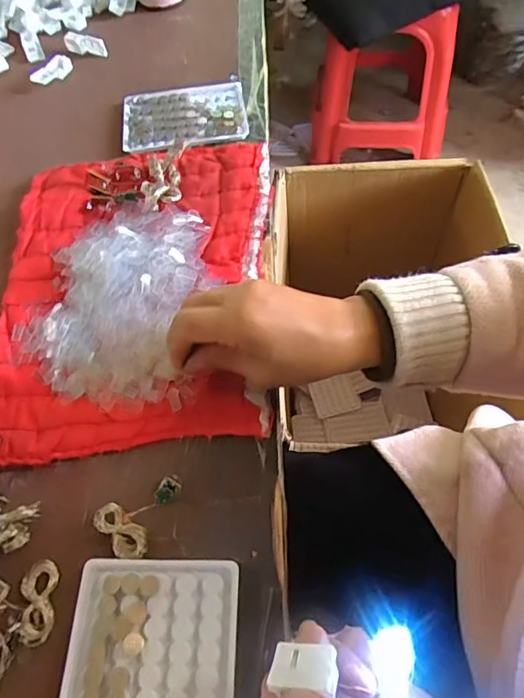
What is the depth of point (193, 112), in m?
0.522
